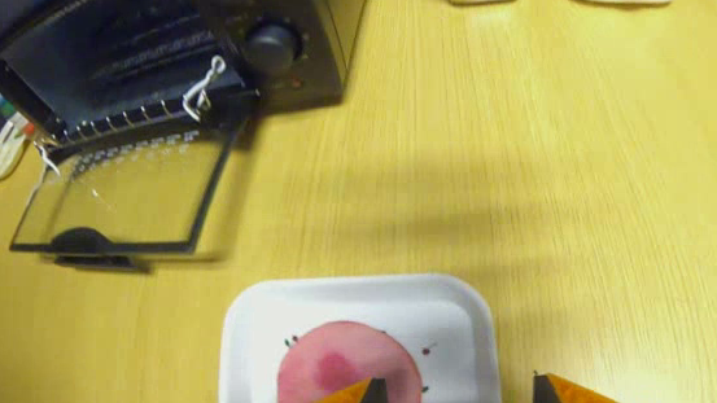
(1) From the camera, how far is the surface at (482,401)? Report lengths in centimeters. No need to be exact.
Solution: Approx. 18 centimeters
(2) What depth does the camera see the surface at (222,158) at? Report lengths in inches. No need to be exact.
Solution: Approx. 11 inches
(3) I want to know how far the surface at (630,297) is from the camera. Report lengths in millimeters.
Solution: Approx. 188 millimeters
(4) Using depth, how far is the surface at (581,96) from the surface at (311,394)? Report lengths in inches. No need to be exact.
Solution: Approx. 12 inches
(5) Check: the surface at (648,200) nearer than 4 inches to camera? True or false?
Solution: False
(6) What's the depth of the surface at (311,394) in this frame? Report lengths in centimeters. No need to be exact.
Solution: Approx. 20 centimeters
